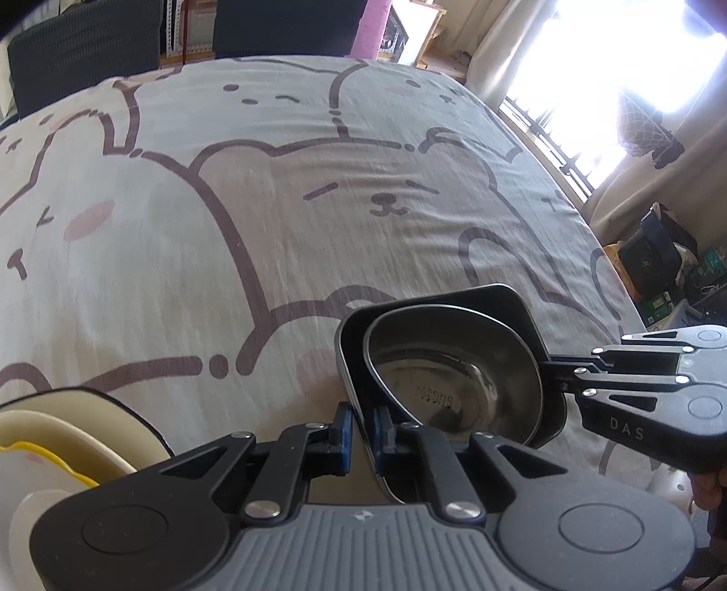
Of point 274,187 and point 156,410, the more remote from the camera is point 274,187.
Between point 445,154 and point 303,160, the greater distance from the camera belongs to point 445,154.
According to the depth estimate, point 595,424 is 0.129 metres from the camera.
